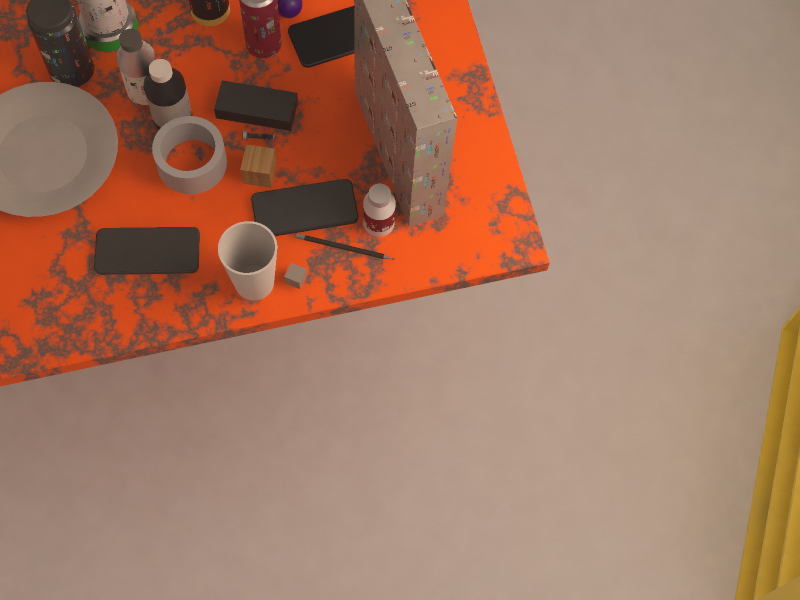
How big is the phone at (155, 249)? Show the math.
Real size ≈ 14.2 cm
Edges: (95, 251), (199, 249)
Size in pixels = √((199 − 95)² + (251 − 249)²) = 104 px
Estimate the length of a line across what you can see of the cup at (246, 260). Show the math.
Real size ≈ 7.6 cm
Edges: (221, 260), (275, 260)
Size in pixels = 275 − 221 = 54 px
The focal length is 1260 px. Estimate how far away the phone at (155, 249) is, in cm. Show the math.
Distance from the camera = focal length × real size ÷ size in pixels = 1260 × 14.2 ÷ 104 = 172.0 cm
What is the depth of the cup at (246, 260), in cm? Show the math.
Distance from the camera = focal length × real size ÷ size in pixels = 1260 × 7.6 ÷ 54 = 177.3 cm
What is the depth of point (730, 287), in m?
2.582
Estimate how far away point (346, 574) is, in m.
2.336
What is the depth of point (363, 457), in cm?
242.2
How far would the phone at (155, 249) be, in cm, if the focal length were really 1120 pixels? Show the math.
Distance from the camera = focal length × real size ÷ size in pixels = 1120 × 14.2 ÷ 104 = 152.9 cm
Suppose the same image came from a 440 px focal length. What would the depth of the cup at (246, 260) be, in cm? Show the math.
Distance from the camera = focal length × real size ÷ size in pixels = 440 × 7.6 ÷ 54 = 61.9 cm
